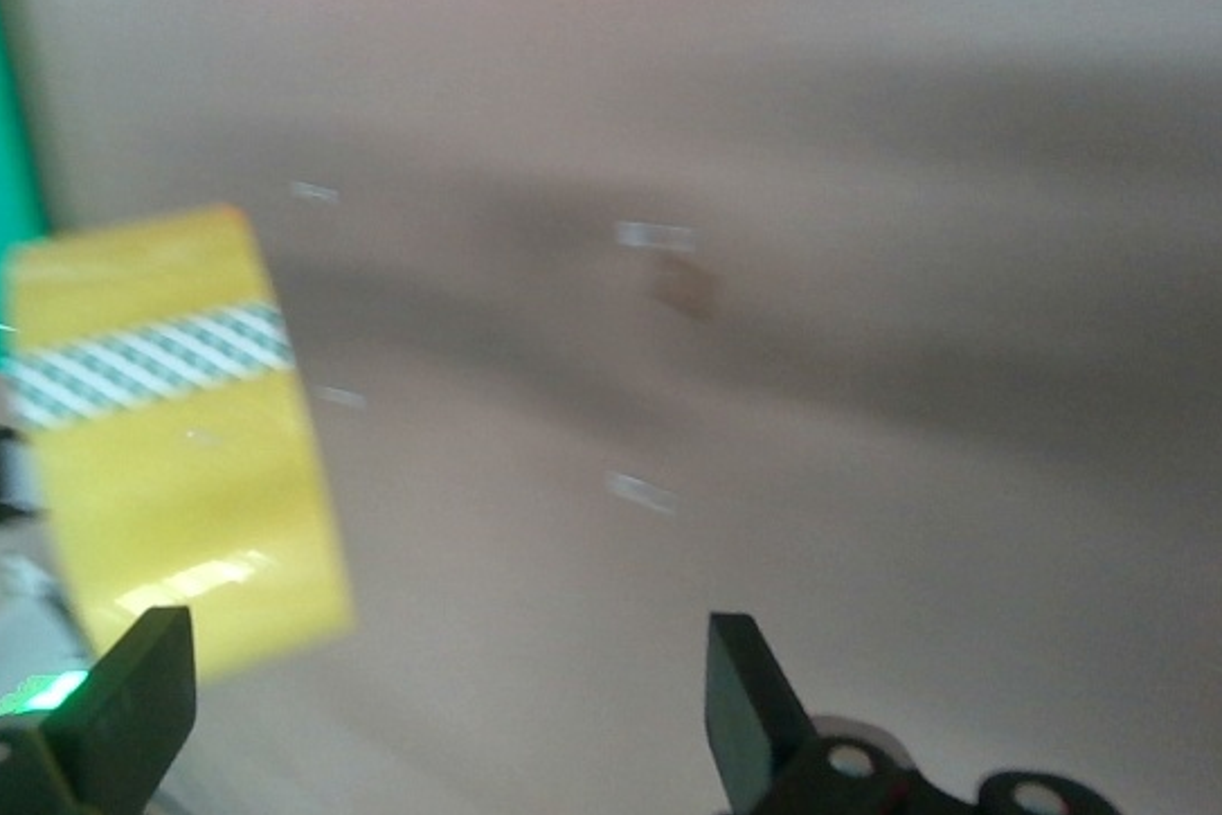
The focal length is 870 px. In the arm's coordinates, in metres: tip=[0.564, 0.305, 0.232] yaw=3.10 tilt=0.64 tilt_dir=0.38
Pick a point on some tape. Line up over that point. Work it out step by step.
Tape: at (156, 365)
Going straight down, the gripper lands at: (814, 285)
Error right in the image ~ -0.118 m
Error up in the image ~ 0.019 m, ignoring height (the point only appears below the landing spot because of the viewpoint)
Image right, in the arm's axes = (cos(yaw), sin(yaw)) = (cos(3.10), sin(3.10)) = (-0.999, 0.042)
Image up, in the arm's axes = (-sin(yaw), cos(yaw)) = (-0.042, -0.999)
Move = error right * image right + error up * image up = -0.118 * (-0.999, 0.042) + 0.019 * (-0.042, -0.999) = (0.117, -0.024) m
Goal = tip + move = (0.564, 0.305) + (0.117, -0.024) = (0.681, 0.281) m
Distance to move = sqrt(0.117**2 + (-0.024)**2) = 0.119 m
Lined up before the move (within 0.02 m)? 0.119 >= 0.02, so no
